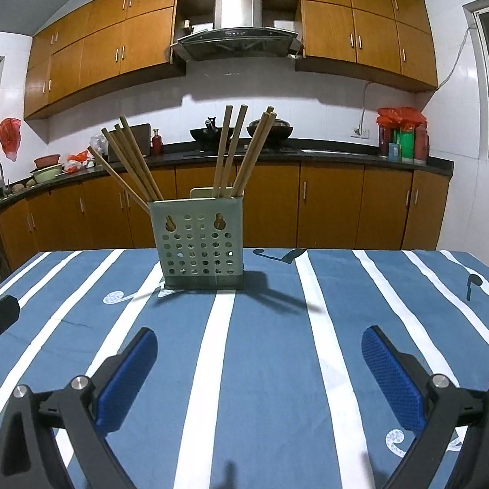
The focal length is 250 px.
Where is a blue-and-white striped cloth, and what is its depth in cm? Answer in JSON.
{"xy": [260, 414], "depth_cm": 19.6}
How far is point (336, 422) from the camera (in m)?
0.184
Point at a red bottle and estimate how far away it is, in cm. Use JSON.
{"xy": [157, 142], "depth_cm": 175.5}
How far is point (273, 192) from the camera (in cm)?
148.2
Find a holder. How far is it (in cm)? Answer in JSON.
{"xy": [200, 255], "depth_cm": 35.7}
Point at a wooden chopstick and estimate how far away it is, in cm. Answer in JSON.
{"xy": [222, 138], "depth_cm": 25.6}
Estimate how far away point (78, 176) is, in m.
1.371
